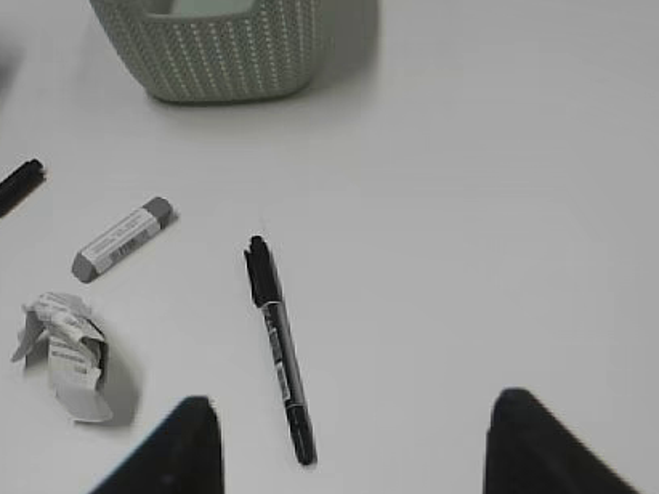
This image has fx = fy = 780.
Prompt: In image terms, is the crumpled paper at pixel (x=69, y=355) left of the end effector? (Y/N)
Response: Y

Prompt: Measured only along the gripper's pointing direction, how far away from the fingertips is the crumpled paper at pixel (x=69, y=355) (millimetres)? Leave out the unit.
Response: 234

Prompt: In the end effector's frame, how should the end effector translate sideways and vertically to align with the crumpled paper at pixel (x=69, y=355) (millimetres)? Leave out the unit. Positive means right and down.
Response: [-133, 111]

